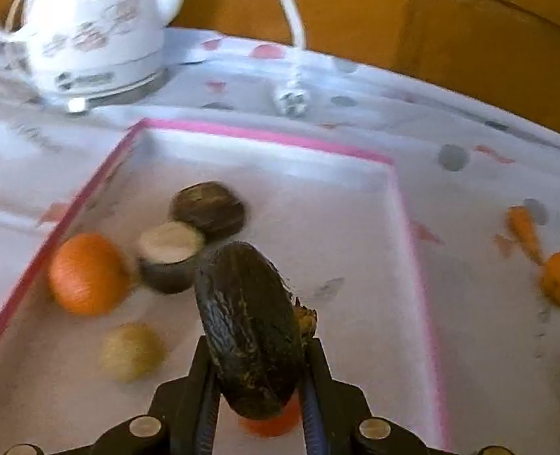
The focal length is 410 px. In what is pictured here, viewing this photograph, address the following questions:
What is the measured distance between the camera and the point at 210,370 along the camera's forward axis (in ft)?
0.321

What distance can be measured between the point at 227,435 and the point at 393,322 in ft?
0.349

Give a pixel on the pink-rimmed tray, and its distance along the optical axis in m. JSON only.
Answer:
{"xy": [261, 139], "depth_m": 0.291}

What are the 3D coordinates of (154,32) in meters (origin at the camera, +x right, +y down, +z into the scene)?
(-0.120, -0.192, 0.356)

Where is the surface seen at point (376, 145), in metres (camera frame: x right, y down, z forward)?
(0.082, -0.069, 0.337)

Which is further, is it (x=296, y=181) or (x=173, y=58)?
(x=173, y=58)

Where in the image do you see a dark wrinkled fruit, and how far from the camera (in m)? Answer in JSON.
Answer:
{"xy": [251, 326], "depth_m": 0.094}

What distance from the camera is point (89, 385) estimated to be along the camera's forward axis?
15.8cm

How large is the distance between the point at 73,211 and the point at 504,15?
0.507 metres

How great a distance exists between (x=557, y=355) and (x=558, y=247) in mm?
135

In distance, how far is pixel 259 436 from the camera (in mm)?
155

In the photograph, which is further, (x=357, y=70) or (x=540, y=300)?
(x=357, y=70)

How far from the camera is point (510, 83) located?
1.490ft

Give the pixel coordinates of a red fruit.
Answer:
[271, 423]

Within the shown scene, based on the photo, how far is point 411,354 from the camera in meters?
0.186

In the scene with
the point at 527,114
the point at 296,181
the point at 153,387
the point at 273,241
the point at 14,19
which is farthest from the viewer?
the point at 527,114

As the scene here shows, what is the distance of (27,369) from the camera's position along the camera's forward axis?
15.5 cm

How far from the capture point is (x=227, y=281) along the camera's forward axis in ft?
0.326

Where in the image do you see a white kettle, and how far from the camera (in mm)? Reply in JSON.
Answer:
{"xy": [91, 36], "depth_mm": 310}

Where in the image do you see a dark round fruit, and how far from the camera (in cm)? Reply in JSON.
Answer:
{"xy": [211, 209], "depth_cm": 22.6}

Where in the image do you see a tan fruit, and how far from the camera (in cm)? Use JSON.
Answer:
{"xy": [131, 353], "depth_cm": 15.3}

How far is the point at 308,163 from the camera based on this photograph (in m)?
0.296

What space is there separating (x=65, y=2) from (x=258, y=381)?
360mm
